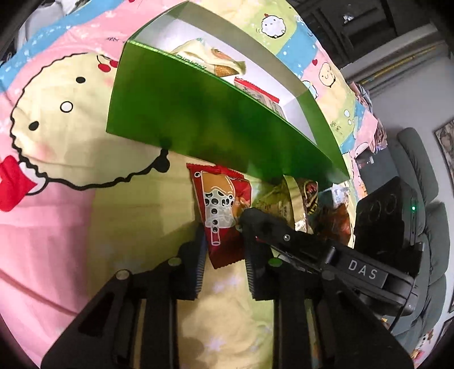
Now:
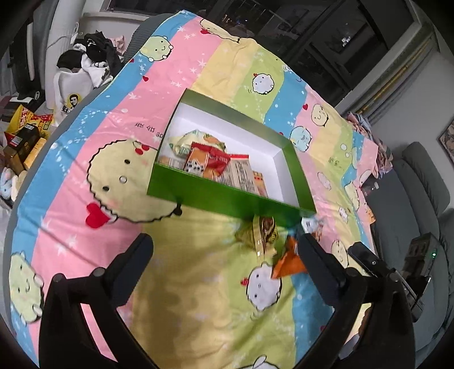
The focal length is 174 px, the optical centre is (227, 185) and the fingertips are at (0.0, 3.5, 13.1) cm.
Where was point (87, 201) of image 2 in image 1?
[2, 156]
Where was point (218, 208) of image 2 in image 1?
[229, 158]
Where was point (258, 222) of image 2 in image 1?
[297, 188]
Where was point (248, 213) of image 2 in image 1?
[274, 171]
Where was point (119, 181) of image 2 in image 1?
[58, 111]
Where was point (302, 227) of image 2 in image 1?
[332, 196]
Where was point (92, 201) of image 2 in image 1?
[8, 153]
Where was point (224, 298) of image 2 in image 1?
[246, 310]
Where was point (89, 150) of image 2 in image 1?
[28, 72]
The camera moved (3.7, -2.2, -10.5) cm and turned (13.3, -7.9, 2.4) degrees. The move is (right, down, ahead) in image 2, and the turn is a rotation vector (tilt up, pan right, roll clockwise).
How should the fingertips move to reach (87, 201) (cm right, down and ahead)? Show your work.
In image 1: (2, 156)
Lens distortion: too large to triangulate
Depth by eye ≈ 15.4 cm
Right of the camera ≈ -16.3 cm
Down from the camera ≈ 1.9 cm
Offset = (right, down, depth) - fingertips = (-16.3, 1.9, 15.4) - (0.0, 3.5, 13.1) = (-16.3, -1.6, 2.3) cm
Would closing now pinch that exact spot? no
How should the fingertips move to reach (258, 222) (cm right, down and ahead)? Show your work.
In image 1: (297, 188)
Lens distortion: small
With the camera's turn undone = (297, 188) rotated by (-13.3, 7.9, -2.4) degrees = (331, 227)
Parallax in x = 331 - 258 = 73 px
Pixels from centre = 331 - 227 = 104 px
Depth = (focal length * move right - pixels from centre * move ahead) / parallax = (174 * 3.7 - 104 * (-10.5)) / 73 = (643.8 - (-1092)) / 73 = 1735.8 / 73 = 23.8 cm
Right of the camera = (x - centre x) * depth / focal length = (258 - 227) * 23.8 / 174 = 4.2 cm
Down from the camera = (y - centre y) * depth / focal length = (222 - 185) * 23.8 / 174 = 5.1 cm
Offset = (right, down, depth) - fingertips = (4.2, 5.1, 23.8) - (0.0, 3.5, 13.1) = (4.2, 1.6, 10.7) cm
Would closing now pinch that exact spot? no
